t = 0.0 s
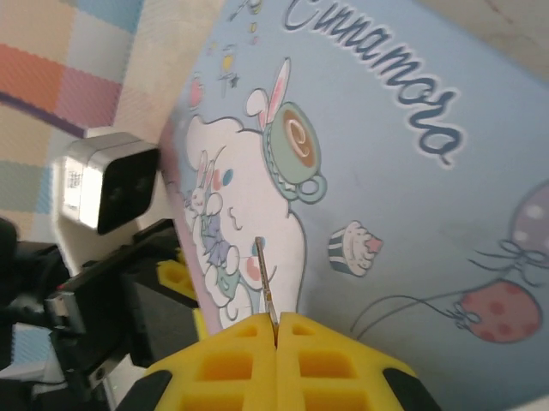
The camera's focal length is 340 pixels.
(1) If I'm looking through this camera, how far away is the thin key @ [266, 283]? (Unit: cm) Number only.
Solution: 11
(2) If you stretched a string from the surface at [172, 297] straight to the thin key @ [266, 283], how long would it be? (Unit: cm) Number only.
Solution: 7
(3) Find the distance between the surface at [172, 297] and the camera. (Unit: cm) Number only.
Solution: 16
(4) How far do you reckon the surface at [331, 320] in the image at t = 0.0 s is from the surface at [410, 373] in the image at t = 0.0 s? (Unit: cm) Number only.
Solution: 3
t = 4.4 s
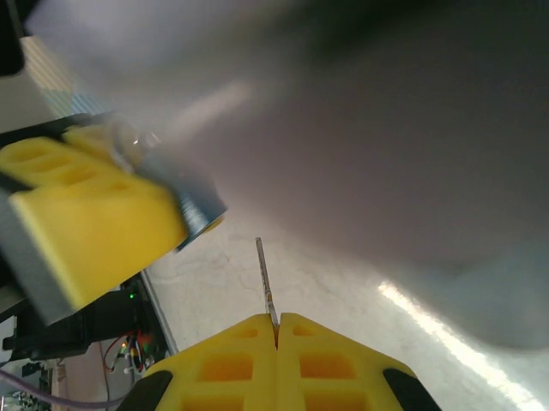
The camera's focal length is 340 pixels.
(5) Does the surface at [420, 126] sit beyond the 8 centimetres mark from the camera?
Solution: Yes.
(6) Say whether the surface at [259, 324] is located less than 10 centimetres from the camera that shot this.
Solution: Yes.
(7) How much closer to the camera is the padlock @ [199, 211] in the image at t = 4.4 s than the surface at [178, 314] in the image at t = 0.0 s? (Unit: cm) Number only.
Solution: 7
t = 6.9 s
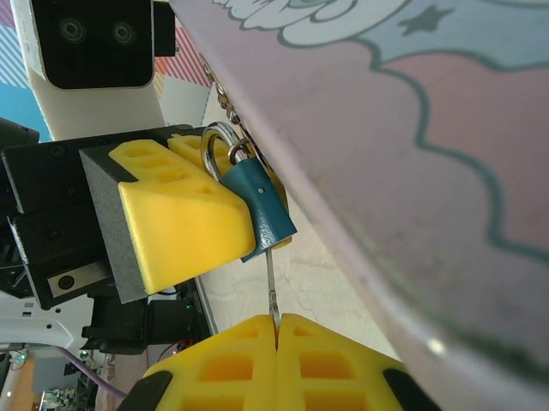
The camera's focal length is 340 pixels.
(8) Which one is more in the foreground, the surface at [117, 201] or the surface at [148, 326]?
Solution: surface at [117, 201]
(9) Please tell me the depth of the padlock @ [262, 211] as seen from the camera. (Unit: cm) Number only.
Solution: 9
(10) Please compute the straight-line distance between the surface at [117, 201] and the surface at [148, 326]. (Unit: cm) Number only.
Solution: 41
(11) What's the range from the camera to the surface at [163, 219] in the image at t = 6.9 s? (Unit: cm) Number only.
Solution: 9
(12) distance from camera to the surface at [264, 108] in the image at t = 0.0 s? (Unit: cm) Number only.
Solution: 12
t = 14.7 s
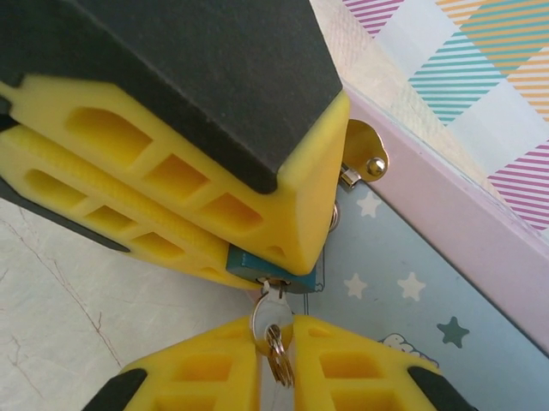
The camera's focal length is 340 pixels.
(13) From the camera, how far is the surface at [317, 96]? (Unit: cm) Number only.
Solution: 6
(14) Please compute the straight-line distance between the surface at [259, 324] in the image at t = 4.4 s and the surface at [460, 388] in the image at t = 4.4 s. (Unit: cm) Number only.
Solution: 9
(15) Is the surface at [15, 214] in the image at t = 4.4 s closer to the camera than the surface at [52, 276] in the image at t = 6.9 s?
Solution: Yes.
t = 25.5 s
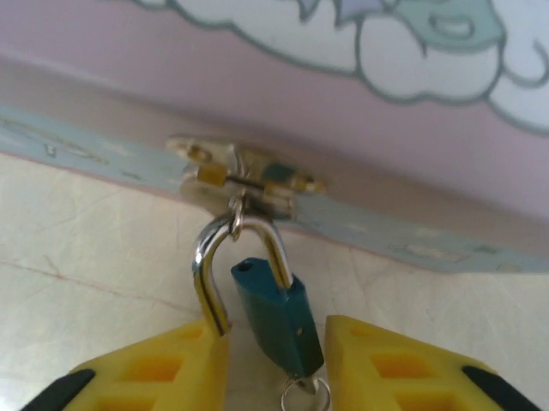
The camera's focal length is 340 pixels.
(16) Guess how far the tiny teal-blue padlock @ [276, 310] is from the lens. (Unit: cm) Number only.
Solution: 8
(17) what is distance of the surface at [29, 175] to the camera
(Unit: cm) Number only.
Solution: 10
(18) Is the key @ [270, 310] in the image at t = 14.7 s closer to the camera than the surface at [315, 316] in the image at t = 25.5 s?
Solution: Yes.
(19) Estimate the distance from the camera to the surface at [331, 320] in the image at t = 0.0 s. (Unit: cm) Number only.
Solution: 9
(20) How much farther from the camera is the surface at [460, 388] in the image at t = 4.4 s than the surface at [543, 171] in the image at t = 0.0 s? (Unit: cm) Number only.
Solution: 6
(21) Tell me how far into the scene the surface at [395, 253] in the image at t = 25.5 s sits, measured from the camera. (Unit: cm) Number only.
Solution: 10
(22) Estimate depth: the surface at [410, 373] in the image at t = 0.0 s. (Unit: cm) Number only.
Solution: 6
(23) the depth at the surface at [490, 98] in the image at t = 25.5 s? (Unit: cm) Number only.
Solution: 4
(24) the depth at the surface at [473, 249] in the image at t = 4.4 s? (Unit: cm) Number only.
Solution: 12
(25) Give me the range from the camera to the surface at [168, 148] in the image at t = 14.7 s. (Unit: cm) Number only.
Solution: 5
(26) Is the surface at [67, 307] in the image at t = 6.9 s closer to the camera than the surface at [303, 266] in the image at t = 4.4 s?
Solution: No.
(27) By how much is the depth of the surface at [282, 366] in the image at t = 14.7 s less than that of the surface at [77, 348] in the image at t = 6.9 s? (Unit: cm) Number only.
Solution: 33
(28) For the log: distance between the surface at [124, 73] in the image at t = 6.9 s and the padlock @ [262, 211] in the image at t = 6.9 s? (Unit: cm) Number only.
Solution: 9
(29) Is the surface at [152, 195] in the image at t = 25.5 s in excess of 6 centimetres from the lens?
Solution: Yes.
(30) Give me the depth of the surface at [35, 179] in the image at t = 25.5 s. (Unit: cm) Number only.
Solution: 10
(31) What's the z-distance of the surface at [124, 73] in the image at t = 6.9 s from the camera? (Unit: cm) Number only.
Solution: 14
